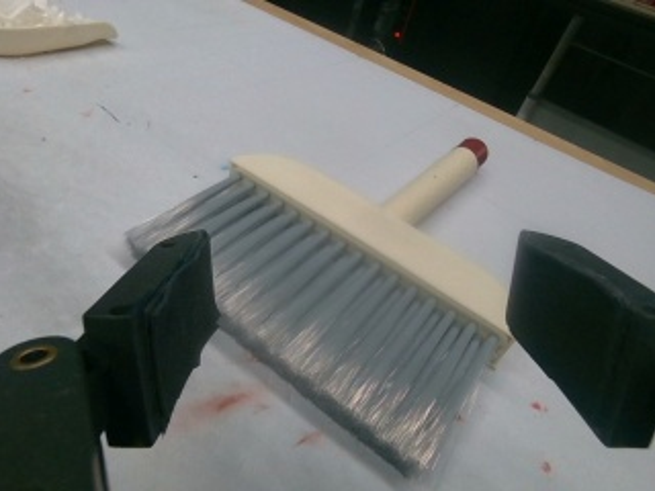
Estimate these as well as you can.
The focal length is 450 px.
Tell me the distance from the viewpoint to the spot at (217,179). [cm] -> around 25.1 centimetres
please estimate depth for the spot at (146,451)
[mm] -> around 137 millimetres
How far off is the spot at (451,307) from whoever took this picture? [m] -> around 0.193 metres
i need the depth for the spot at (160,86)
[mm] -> around 319 millimetres
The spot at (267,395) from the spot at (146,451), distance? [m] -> around 0.042 metres
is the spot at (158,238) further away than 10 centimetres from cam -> yes
